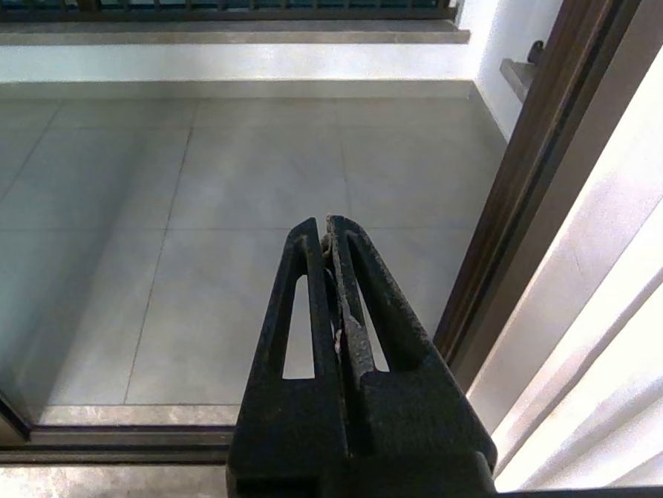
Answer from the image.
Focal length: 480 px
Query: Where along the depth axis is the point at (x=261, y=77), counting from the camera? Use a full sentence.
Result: The distance from the camera to the point at (x=261, y=77) is 2.02 m.
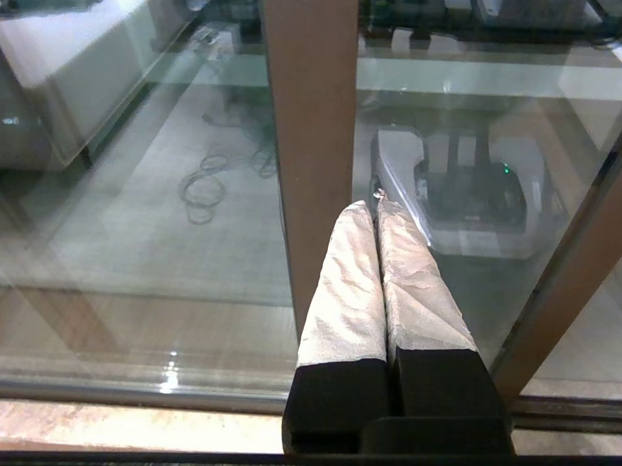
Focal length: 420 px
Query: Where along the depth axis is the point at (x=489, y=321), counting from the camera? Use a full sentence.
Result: The distance from the camera to the point at (x=489, y=321) is 0.84 m.
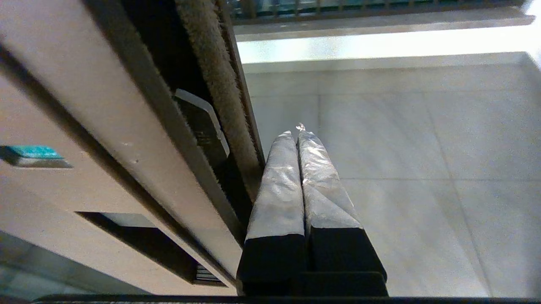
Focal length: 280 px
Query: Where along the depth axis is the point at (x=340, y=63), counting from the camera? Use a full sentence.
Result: The distance from the camera to the point at (x=340, y=63) is 1.75 m.
